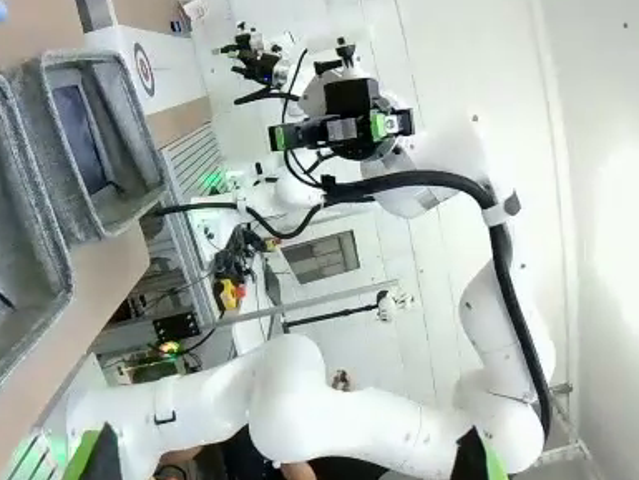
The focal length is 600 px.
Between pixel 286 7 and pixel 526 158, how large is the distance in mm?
1703

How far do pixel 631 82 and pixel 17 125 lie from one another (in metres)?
2.731

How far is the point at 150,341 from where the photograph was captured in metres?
1.959

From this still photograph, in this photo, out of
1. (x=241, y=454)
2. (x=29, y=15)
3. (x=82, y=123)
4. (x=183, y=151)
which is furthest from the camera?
(x=241, y=454)

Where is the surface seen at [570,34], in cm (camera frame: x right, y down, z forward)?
(138.6, -114.2, 301.4)

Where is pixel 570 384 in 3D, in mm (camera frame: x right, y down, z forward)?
(1813, 990, 4001)

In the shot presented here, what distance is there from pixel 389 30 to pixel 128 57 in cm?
213.5

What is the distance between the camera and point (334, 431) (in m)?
0.757

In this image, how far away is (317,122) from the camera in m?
0.627

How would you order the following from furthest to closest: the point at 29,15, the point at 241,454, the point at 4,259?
the point at 241,454
the point at 29,15
the point at 4,259

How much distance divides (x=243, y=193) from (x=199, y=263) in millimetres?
266

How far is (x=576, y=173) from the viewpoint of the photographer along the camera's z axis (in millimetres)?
3407

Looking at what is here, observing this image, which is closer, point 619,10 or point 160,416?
point 160,416

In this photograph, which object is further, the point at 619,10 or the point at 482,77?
the point at 482,77

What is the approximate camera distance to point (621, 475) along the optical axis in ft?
10.678

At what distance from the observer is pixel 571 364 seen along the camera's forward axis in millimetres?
3961

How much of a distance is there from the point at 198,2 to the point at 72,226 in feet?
8.125

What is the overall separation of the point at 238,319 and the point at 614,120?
212.6 centimetres

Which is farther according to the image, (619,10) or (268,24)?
(268,24)

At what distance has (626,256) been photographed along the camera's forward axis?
115.46 inches

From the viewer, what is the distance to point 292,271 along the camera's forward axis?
2970mm

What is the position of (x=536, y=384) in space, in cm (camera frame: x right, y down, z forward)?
(28.5, 18.1, 73.5)

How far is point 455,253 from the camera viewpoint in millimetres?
3598
